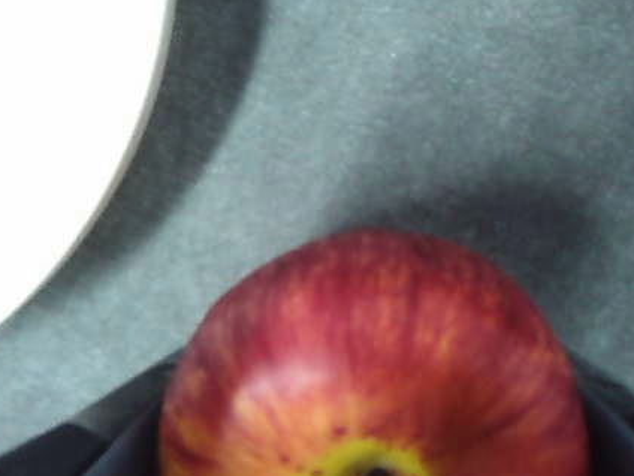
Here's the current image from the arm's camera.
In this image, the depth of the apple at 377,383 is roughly 3.4 inches.
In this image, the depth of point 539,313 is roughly 3.9 inches.
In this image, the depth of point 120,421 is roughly 4.0 inches.
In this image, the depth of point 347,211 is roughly 6.1 inches.
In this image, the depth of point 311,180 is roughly 6.1 inches.
